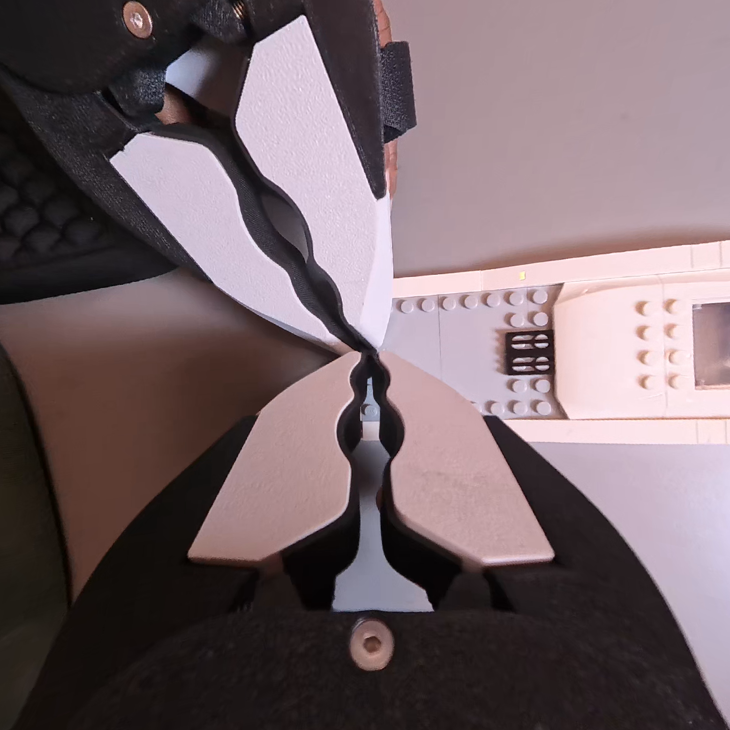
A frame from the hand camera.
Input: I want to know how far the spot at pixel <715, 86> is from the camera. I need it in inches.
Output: 5
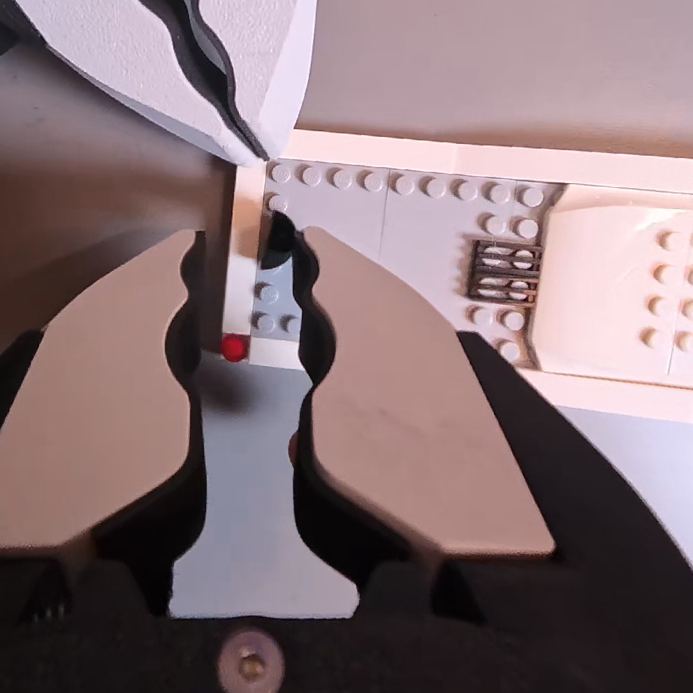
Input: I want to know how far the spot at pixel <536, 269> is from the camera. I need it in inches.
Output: 6
